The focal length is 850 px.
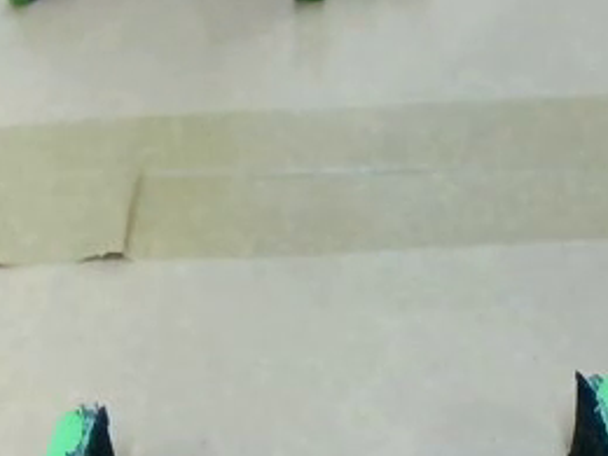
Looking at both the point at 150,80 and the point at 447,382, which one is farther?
the point at 150,80

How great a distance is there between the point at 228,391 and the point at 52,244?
0.061 m

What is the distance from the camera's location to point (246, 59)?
0.243 m

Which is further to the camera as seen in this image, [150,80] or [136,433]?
[150,80]

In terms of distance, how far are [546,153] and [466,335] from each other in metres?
0.060

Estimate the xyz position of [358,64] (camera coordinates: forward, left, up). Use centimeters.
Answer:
(23.5, -1.5, 4.6)

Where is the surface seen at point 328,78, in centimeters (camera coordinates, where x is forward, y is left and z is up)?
(23.2, -0.7, 4.1)

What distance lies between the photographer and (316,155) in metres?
0.212

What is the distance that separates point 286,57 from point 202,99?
28 mm

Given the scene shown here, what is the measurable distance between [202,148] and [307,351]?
0.226ft

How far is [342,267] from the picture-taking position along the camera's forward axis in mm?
188

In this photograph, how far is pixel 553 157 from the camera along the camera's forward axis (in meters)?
0.206

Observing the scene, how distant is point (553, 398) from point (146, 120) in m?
0.130

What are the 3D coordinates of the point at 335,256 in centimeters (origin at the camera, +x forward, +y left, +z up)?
(19.0, -0.7, -0.6)

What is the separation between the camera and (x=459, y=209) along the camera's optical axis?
0.648 ft

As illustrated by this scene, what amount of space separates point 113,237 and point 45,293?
2.1cm

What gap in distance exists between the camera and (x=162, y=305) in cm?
18.4

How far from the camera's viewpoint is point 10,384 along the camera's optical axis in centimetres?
17.5

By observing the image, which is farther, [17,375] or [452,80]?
[452,80]

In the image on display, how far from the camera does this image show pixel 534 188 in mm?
200

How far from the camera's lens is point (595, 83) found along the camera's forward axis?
22.4 cm
